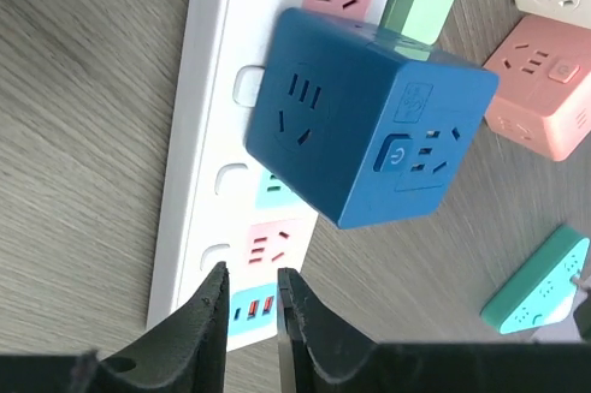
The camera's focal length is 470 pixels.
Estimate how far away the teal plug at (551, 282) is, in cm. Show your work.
True size ≈ 14.9 cm
Edge pixels: (504, 334), (589, 242)
Apparent size = √((589 − 504)² + (334 − 242)²) = 125 px
Distance = focal length × true size / apparent size = 470 × 14.9 / 125 = 56.0 cm
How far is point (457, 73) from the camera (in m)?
0.148
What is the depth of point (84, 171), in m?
0.196
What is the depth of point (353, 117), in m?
0.146
